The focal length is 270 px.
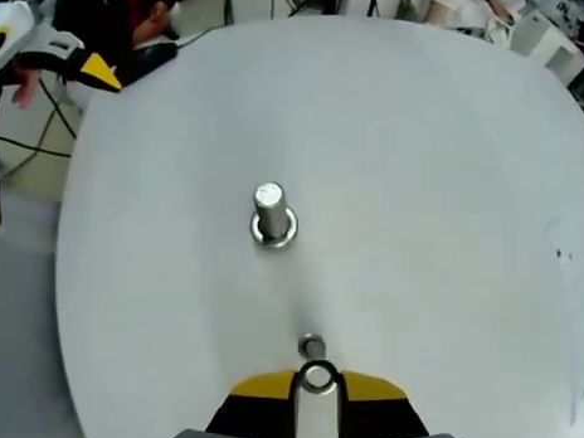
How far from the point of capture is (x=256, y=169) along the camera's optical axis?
24.0 centimetres

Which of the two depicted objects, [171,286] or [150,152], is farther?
[150,152]

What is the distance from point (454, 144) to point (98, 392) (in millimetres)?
453

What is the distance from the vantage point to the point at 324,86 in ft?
0.94

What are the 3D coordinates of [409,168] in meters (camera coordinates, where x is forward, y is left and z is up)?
(0.242, -0.114, 0.053)

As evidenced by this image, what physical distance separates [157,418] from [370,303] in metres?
0.20

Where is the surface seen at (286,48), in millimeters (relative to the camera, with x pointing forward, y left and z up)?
(320, 11, 241)

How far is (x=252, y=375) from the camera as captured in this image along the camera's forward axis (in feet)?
0.57

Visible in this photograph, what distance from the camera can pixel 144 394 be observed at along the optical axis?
163 millimetres

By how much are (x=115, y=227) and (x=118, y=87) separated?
0.23 m

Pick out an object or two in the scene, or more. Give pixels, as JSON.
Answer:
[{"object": "small washer", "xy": [319, 380]}]

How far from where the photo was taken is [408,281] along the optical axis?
0.654 feet

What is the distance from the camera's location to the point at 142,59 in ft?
0.96

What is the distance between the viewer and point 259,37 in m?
0.34

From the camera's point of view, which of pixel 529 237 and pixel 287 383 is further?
pixel 529 237

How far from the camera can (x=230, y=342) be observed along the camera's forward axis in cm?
18.2

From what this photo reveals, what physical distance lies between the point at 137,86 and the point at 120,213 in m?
0.21

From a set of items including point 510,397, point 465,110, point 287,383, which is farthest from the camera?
point 465,110
